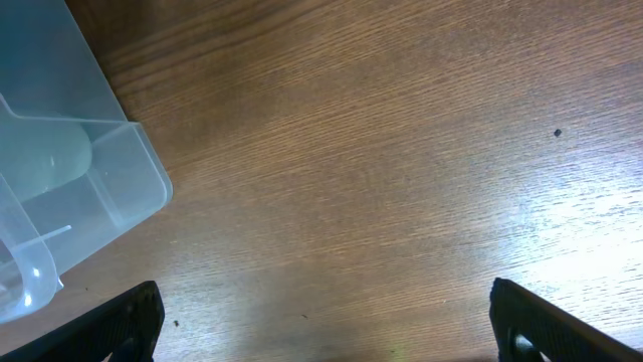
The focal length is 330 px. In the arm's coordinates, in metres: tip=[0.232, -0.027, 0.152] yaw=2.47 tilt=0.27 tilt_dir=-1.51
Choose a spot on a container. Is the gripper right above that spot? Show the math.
Container: pixel (85, 185)
Where the gripper would land: (358, 178)
Gap right in the picture ≈ -0.251 m
Gap up in the picture ≈ -0.019 m
Picture right, in the arm's axes = (cos(yaw), sin(yaw)) = (cos(2.47), sin(2.47)) = (-0.783, 0.622)
Picture up, in the arm's axes = (-sin(yaw), cos(yaw)) = (-0.622, -0.783)
Move = gap right * picture right + gap up * picture up = -0.251 * (-0.783, 0.622) + (-0.019) * (-0.622, -0.783) = (0.208, -0.141) m
New position = tip + move = (0.232, -0.027) + (0.208, -0.141) = (0.440, -0.168) m
Length of the move = sqrt(0.208^2 + (-0.141)^2) = 0.251 m
Lined up (within 0.02 m)? 0.251 >= 0.02, so no
